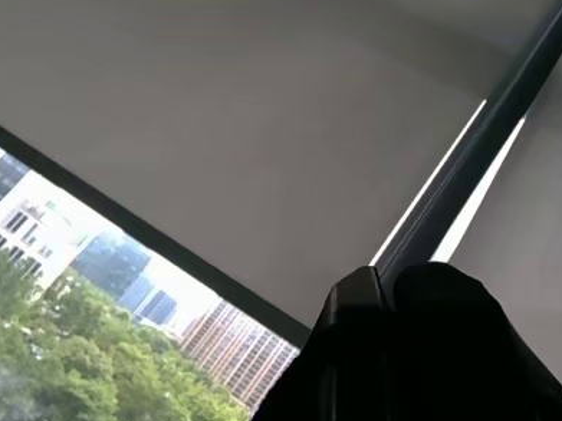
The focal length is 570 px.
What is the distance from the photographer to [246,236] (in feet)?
2.280

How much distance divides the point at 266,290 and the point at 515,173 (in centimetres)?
33.7

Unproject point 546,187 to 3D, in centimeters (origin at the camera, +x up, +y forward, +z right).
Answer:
(2.8, 66.9, 32.4)

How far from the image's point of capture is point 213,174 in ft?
2.395

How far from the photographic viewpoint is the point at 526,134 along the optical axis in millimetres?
704

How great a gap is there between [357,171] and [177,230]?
0.765 feet

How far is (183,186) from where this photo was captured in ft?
2.392

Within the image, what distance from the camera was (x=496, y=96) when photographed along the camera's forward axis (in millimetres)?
728

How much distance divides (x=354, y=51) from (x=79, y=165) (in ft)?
1.292

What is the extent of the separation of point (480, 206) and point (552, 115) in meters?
0.160

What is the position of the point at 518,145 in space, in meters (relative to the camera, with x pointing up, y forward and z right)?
(0.082, 0.699, 0.299)

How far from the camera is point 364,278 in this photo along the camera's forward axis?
8.6 cm

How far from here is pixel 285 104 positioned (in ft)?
2.494

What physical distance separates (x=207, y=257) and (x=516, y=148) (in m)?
0.406

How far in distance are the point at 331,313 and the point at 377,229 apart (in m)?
0.615

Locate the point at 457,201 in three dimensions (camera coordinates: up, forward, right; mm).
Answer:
(10, 625, 198)

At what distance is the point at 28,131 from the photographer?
0.787m

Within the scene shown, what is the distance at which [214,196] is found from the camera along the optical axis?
0.719 meters
